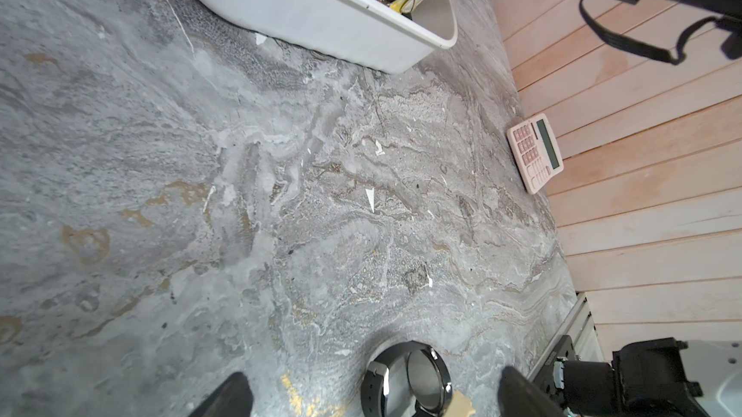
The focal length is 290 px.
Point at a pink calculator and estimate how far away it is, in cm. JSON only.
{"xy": [532, 140], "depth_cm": 53.5}
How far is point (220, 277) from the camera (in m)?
0.15
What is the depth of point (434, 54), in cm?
38.3
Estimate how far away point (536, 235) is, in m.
0.50
